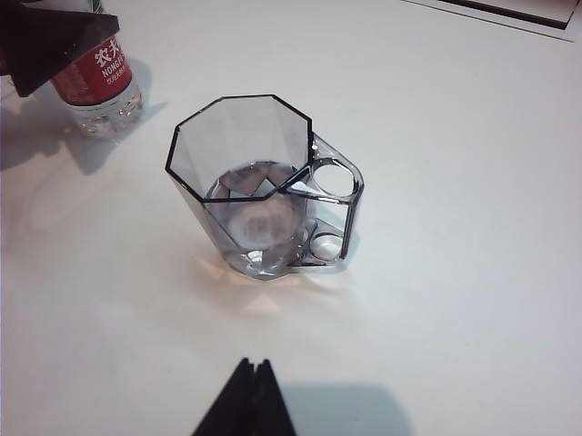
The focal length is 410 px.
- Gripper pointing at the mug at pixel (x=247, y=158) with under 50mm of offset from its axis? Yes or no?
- Yes
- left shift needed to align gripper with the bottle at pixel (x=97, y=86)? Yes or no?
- Yes
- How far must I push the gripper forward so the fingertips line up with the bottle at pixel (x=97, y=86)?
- The bottle at pixel (x=97, y=86): 10.7in.
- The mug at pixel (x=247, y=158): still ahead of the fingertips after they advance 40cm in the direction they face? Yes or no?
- No
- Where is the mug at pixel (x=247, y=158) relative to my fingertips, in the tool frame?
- Move 1.1in to the left, 1.1in down and 7.5in forward.
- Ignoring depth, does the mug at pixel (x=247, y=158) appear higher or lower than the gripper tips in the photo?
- In the photo, the mug at pixel (x=247, y=158) appears higher than the gripper tips.
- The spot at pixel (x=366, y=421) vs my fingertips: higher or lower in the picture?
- The spot at pixel (x=366, y=421) is lower in the picture.
